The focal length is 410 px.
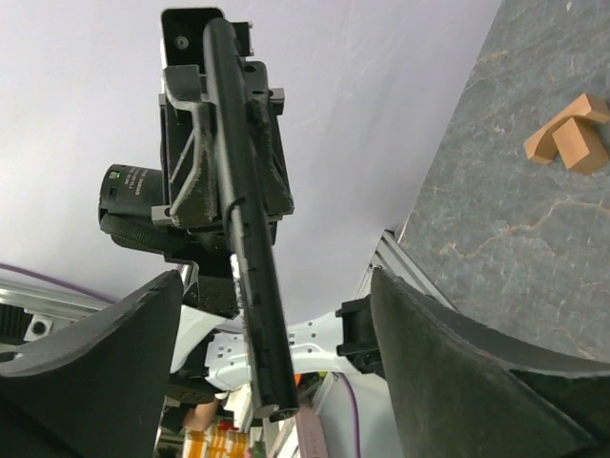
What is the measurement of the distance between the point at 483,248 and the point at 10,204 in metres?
0.742

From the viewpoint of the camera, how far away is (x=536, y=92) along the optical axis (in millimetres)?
506

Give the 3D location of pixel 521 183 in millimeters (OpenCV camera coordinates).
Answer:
(250, -52, 491)

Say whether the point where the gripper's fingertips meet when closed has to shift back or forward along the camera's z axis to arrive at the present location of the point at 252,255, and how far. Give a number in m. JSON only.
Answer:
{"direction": "back", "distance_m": 0.030}

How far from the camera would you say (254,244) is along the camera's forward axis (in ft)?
0.395

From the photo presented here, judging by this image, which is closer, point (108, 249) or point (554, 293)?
point (554, 293)

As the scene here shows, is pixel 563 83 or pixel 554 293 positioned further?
pixel 563 83

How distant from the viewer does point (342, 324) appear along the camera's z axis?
1.577ft

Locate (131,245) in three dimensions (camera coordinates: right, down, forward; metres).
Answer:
(-0.142, 0.014, 0.327)

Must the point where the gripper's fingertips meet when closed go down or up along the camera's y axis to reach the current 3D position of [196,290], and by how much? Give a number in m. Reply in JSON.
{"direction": "down", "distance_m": 0.037}

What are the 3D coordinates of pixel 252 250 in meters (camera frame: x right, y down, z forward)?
(-0.016, 0.006, 0.120)

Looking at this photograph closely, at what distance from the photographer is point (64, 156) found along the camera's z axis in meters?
0.654

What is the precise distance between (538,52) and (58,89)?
676 mm

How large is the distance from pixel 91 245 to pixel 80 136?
0.196m

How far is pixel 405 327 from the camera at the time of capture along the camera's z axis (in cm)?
11.2

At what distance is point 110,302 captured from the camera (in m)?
0.755

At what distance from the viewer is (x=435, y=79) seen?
0.695m

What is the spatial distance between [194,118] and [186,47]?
136mm

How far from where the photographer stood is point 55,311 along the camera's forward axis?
730mm

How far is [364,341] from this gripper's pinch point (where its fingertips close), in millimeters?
334

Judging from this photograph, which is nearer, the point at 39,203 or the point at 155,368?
the point at 155,368

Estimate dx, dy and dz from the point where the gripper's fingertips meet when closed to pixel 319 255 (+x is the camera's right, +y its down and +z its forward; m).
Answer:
(0.038, 0.033, 0.647)

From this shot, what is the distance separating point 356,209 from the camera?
0.769 m

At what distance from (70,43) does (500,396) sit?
72.1 centimetres

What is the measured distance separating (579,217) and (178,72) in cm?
38.7

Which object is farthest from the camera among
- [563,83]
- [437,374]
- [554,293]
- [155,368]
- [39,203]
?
[39,203]

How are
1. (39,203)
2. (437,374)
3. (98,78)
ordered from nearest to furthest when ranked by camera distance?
(437,374)
(98,78)
(39,203)
